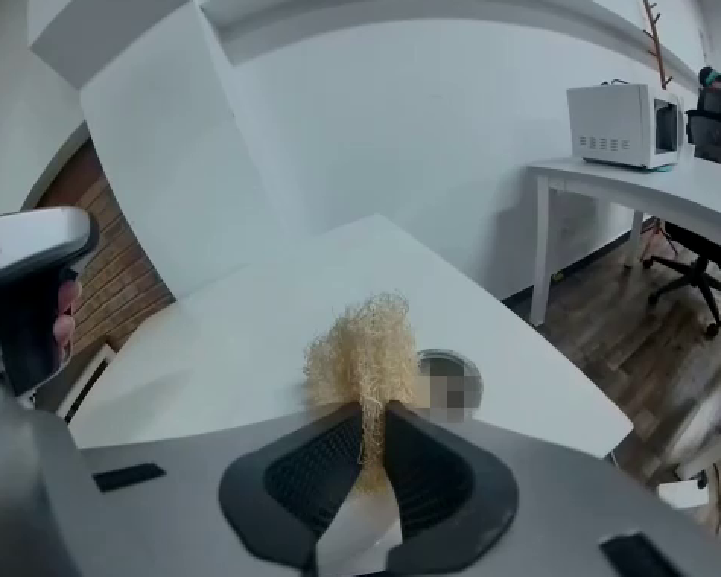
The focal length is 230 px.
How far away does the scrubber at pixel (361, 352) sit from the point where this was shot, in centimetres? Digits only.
10.9
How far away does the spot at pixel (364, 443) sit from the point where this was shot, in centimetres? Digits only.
10.0
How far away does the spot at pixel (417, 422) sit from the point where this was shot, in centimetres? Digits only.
8.2
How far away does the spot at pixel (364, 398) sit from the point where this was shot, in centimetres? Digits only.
10.4
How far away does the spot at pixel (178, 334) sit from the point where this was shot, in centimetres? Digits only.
38.9
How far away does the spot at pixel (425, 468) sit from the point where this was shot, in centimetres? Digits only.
6.9
